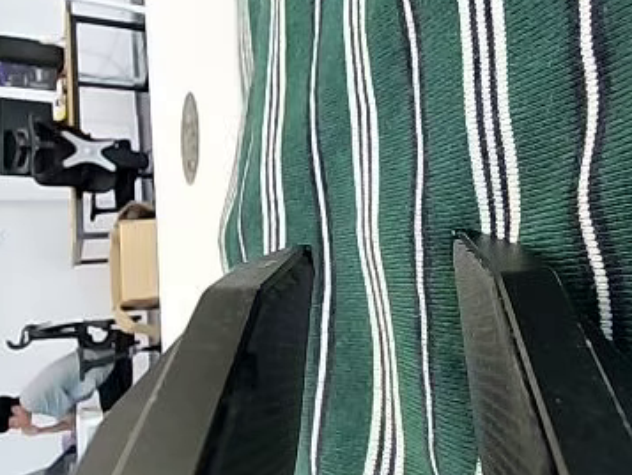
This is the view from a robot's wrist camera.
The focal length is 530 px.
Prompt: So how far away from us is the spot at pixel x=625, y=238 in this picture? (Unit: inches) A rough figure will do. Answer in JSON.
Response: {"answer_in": 3}

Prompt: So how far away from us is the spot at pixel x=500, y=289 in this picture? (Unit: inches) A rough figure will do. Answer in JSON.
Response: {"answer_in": 3}

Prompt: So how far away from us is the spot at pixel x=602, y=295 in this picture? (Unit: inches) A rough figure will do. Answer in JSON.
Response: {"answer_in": 3}

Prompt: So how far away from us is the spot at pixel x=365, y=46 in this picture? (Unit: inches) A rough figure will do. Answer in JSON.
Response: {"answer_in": 5}

